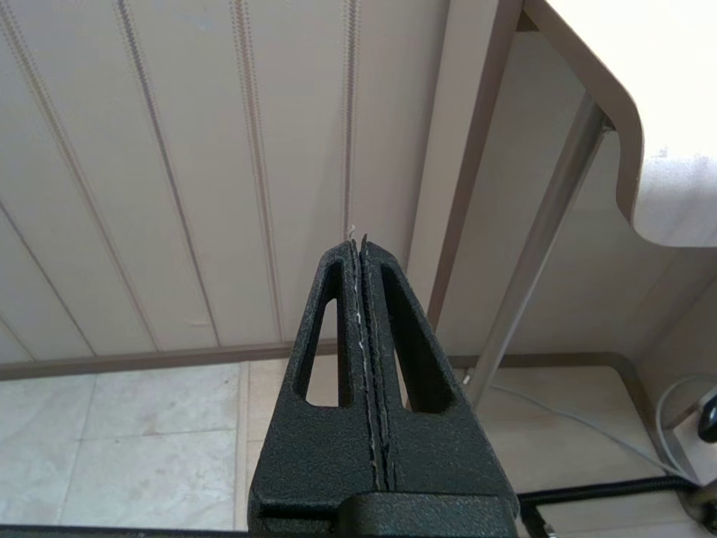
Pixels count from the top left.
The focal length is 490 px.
From the camera's viewpoint, the closer of pixel [20, 187] and pixel [441, 22] is pixel [441, 22].
Between pixel [13, 175] and pixel [20, 187], the distance is 20 mm.
The camera depth at pixel [303, 179] is 710 mm.
